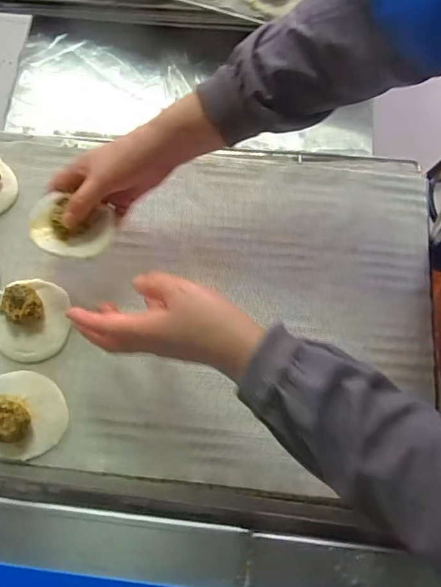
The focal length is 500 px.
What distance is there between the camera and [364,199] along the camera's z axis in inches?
24.51

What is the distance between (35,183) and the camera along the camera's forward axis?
597 mm

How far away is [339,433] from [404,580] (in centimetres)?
25.1

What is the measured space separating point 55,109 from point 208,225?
0.284 m

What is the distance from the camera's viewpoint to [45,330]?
1.765 feet

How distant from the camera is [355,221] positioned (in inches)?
24.16

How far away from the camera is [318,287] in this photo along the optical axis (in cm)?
59.0

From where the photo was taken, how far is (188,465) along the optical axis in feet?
1.733

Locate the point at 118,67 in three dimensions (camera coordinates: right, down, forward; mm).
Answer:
(-150, -331, 705)

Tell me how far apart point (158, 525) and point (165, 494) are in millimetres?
29

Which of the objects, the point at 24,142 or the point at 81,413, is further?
the point at 24,142

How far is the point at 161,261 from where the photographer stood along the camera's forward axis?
0.571m

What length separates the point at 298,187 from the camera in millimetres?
620

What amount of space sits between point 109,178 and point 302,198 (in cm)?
25.6

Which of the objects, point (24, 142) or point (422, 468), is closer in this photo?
point (422, 468)

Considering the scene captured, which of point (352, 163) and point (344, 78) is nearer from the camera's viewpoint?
point (344, 78)

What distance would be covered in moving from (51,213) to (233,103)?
0.211 metres

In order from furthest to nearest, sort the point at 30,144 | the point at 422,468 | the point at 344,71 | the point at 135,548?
1. the point at 30,144
2. the point at 135,548
3. the point at 344,71
4. the point at 422,468

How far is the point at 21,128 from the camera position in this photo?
0.650m

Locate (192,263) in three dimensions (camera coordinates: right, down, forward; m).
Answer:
(-0.033, -0.035, 0.576)

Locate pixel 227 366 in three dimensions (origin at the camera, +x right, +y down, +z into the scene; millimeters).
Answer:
(4, 56, 393)

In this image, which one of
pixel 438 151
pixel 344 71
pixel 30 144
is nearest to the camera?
pixel 344 71

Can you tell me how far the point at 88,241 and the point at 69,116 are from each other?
267 mm
